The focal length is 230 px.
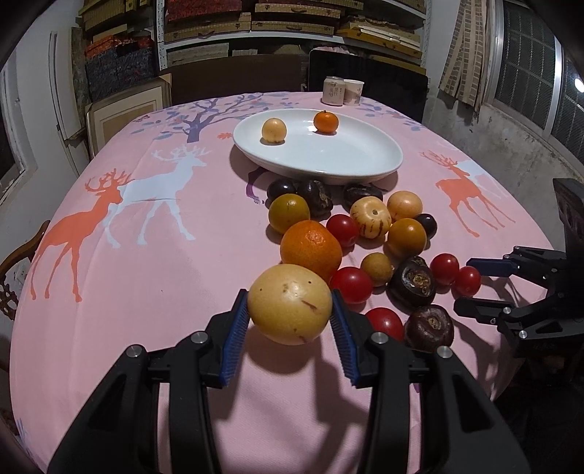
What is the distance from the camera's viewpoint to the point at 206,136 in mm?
367

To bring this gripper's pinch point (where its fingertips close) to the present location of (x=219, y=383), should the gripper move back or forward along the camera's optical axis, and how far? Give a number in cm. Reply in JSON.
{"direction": "back", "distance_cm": 7.1}

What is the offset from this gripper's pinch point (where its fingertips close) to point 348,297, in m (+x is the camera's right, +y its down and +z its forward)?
(0.042, 0.005, 0.019)

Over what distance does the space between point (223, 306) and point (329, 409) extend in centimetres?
10.1

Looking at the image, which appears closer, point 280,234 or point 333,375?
point 333,375

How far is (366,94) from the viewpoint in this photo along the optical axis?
1236 mm

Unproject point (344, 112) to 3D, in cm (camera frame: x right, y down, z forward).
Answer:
(15.5, -35.5, 53.5)

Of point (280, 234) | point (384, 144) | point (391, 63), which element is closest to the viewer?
point (280, 234)

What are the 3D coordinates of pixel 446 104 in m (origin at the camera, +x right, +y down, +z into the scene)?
(1.225, -1.055, 1.167)

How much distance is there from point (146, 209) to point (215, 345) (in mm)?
216

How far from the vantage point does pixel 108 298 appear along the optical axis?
0.460 feet

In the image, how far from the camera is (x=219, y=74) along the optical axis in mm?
1046

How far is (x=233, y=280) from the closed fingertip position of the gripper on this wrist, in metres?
0.058

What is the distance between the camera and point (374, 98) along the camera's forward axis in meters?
1.261

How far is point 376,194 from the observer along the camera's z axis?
0.222 metres

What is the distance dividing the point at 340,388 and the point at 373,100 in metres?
0.856

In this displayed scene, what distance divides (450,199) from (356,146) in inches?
7.07

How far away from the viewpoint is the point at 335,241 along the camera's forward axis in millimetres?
157

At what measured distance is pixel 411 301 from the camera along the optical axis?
15.0 centimetres

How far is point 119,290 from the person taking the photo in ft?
0.487

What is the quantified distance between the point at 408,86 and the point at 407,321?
182.8 cm

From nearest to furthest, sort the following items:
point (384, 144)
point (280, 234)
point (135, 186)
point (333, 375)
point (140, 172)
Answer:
point (333, 375), point (280, 234), point (135, 186), point (140, 172), point (384, 144)

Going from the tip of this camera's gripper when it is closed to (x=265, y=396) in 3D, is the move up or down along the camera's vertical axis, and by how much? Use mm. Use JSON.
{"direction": "down", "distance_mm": 59}

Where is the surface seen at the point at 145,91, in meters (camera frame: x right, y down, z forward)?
(-0.871, -0.904, 0.928)

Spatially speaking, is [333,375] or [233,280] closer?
[333,375]

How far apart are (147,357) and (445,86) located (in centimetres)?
195.4

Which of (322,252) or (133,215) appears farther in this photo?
(133,215)
